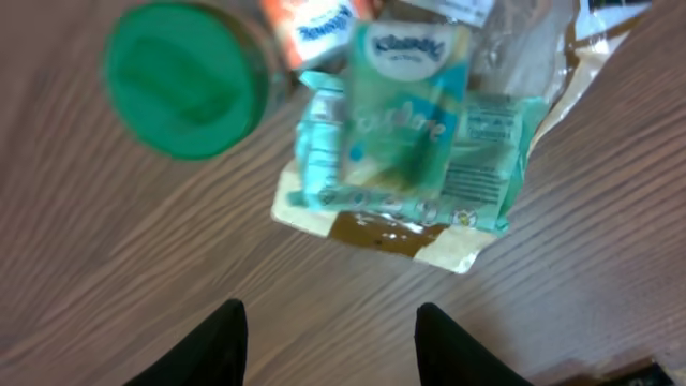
(1) To center the orange-and-white packet on the gripper's axis, what sideways and vertical motion is required? Measure in cm.
Solution: left: 1.3 centimetres; up: 7.6 centimetres
(2) Along the approach direction, how far must the gripper still advance to reach the green-lidded jar? Measure in cm.
Solution: 7.9 centimetres
(3) Which ways, and how much each, should the gripper shift so its fingertips land on the teal Kleenex pack? Measure in cm.
Solution: right: 2.7 centimetres; up: 4.2 centimetres; forward: 8.0 centimetres
(4) Which way should you move, and how far in each direction, so you point directly at the green-lidded jar? Measure in cm.
Solution: left: 6.5 centimetres; up: 5.4 centimetres
(5) What is the current distance between the fingertips and the brown pouch? Measure in cm.
Solution: 15.9 centimetres
